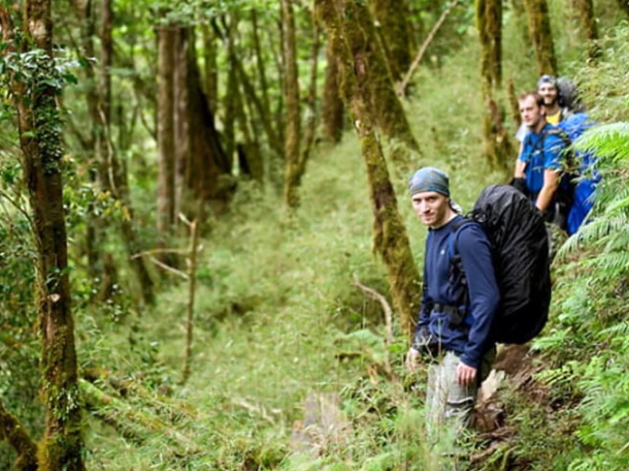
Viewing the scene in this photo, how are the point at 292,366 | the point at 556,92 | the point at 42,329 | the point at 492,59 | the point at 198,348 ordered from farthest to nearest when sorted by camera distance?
the point at 198,348 → the point at 492,59 → the point at 292,366 → the point at 556,92 → the point at 42,329

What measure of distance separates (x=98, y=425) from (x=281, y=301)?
519cm

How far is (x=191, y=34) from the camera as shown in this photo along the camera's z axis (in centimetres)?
2322

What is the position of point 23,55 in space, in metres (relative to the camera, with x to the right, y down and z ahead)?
(-2.11, -1.31, 5.98)

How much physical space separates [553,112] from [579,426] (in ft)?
12.6

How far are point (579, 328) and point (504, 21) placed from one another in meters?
13.6

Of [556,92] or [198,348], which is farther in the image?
[198,348]

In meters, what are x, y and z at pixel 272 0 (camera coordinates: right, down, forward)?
(-0.90, -5.03, 17.37)

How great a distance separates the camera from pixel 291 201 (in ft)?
57.3

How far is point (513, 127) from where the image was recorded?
12.2 m

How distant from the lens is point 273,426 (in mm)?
8237

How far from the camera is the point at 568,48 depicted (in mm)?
12532

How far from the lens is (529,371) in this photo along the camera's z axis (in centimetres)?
658

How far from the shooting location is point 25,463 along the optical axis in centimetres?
684

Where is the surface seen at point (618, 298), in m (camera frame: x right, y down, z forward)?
(1.99, 0.41, 5.23)

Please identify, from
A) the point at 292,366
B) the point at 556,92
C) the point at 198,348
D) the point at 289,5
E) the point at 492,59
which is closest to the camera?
the point at 556,92

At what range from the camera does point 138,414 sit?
23.5ft

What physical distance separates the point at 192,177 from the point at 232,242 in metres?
4.73

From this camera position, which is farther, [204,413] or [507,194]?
[204,413]

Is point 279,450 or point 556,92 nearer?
point 279,450

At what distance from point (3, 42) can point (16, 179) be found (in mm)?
1894

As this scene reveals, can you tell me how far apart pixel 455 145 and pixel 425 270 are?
711 centimetres

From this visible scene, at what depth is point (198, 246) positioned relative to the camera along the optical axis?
18.3 meters
